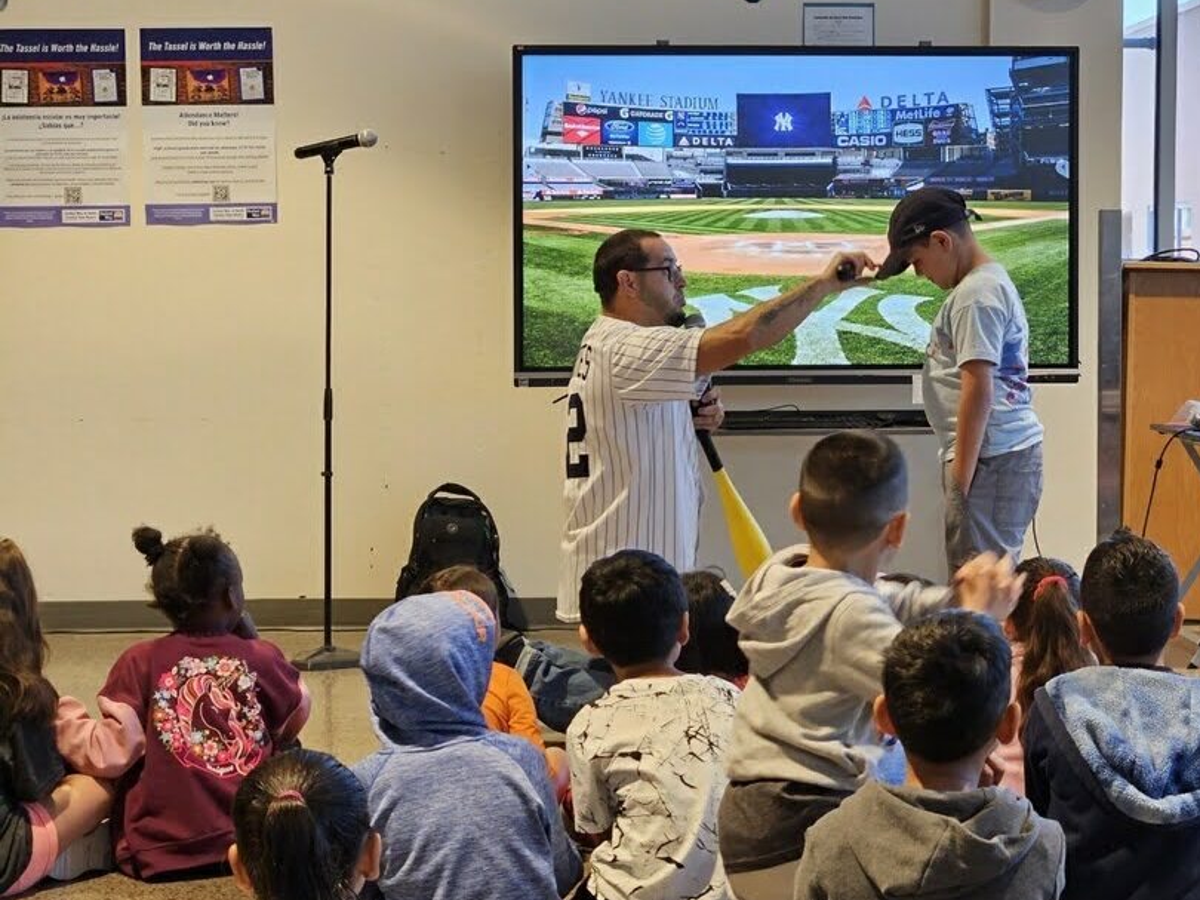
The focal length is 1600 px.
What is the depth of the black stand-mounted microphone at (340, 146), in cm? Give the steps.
Edges: (294, 157), (378, 136)
Physical size parallel to the image plane ≈ 27.8 cm
Size in pixels = sqrt((378 - 294)^2 + (157 - 136)^2) = 87 px
Depth = focal length * physical size / size in pixels = 1600 * 27.8 / 87 = 511.3 cm
